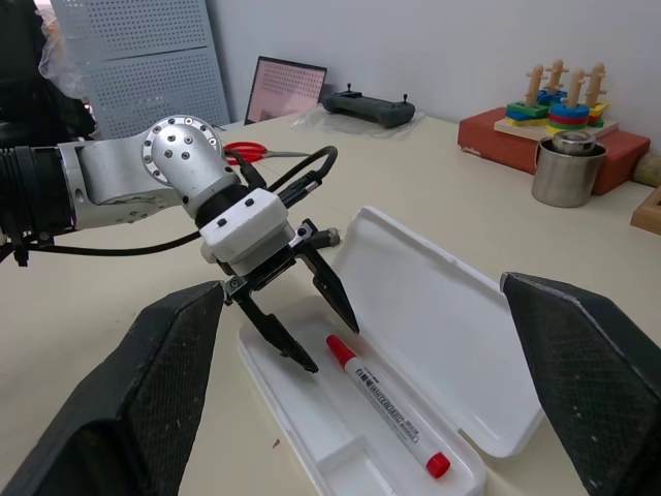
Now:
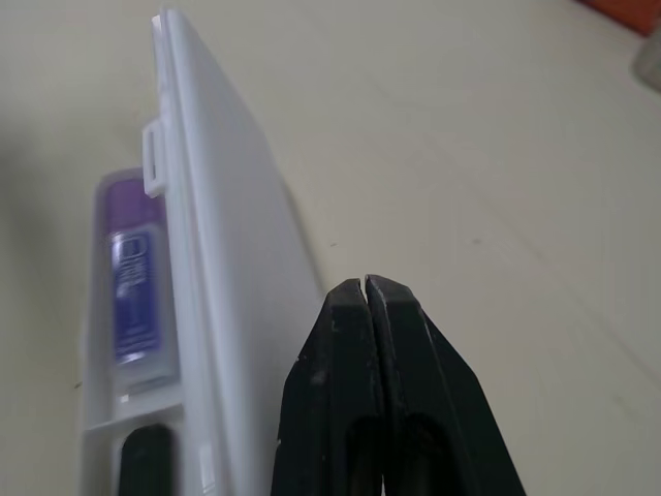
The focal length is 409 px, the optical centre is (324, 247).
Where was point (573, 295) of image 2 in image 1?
hidden
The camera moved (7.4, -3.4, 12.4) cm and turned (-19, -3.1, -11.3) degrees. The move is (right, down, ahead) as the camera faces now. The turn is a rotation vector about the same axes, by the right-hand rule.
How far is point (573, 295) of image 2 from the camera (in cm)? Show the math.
In image 1: hidden, so can't triangulate
Depth ~ 21.8 cm
